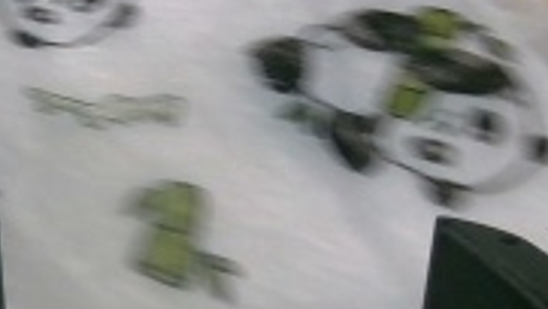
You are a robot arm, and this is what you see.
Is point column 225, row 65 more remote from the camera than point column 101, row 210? Yes.
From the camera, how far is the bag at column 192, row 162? 6.9 inches.
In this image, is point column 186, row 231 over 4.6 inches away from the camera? Yes.
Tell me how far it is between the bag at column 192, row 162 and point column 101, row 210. 1.1 inches.
